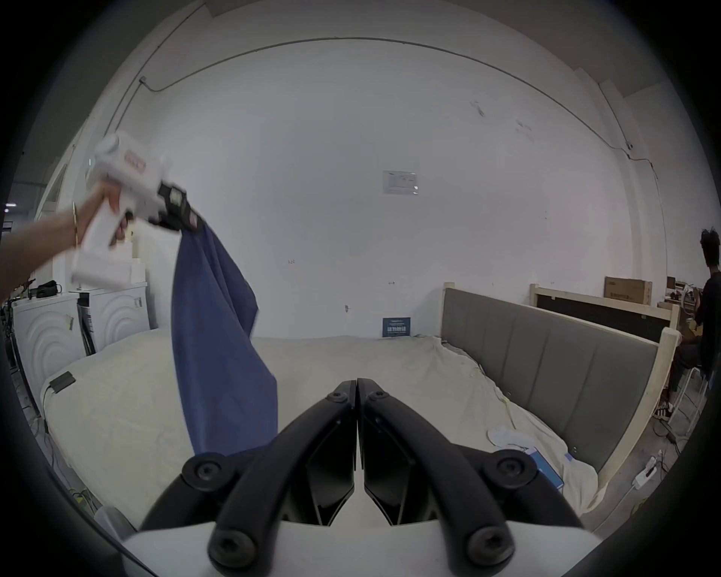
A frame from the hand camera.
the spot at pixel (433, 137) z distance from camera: 112 centimetres
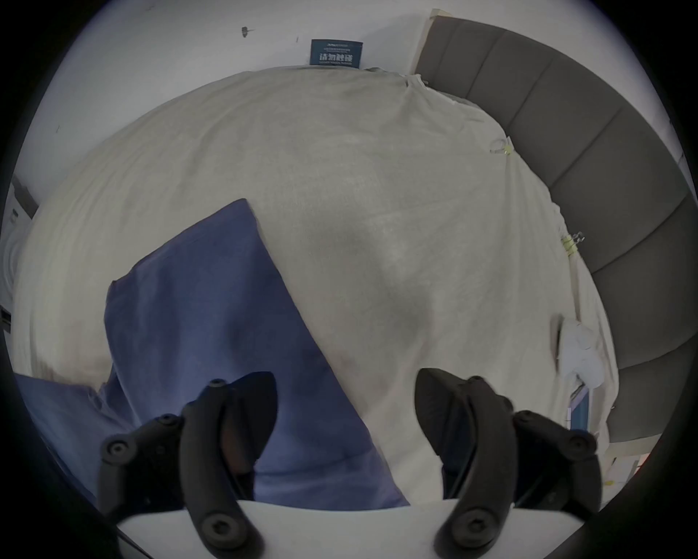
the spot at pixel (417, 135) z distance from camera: 23 centimetres
